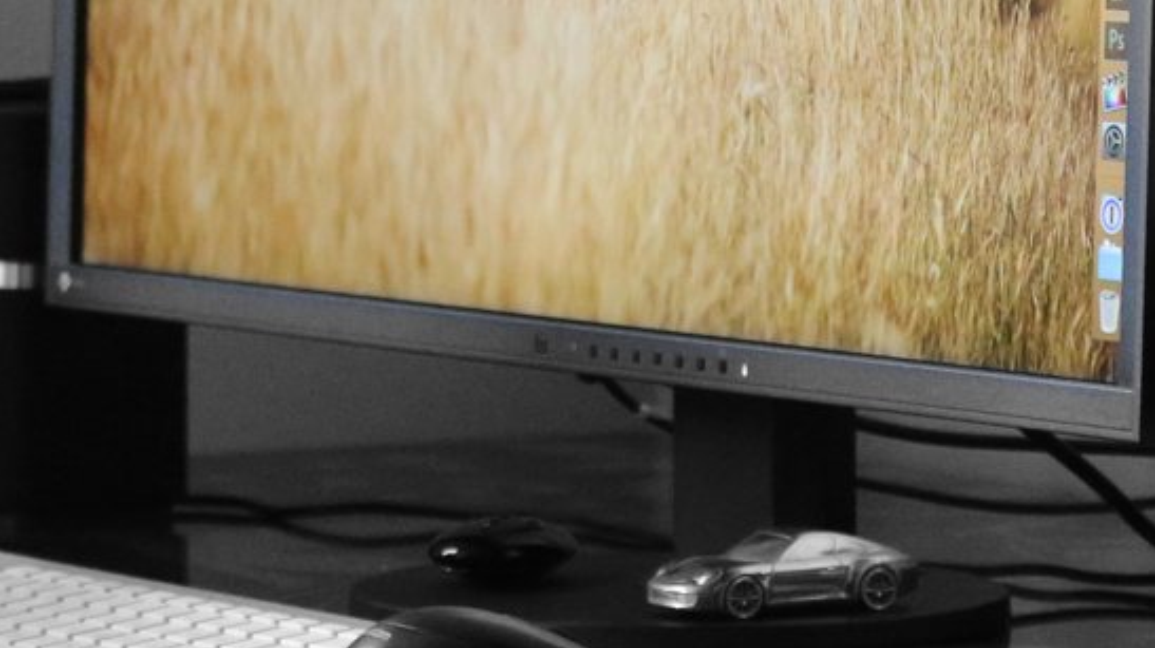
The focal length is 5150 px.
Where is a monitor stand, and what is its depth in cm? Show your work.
Pixel: (710, 518)
Edge pixels: (355, 589), (993, 583)
Size in pixels = sqrt((993 - 355)**2 + (589 - 583)**2) = 638 px
True size ~ 23.4 cm
Depth = focal length * true size / size in pixels = 5150 * 23.4 / 638 = 188.9 cm
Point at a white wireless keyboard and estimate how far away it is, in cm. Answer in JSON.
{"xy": [72, 630], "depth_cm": 175.3}
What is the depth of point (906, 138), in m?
1.811
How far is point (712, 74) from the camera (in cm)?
186.7
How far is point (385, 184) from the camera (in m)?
1.974
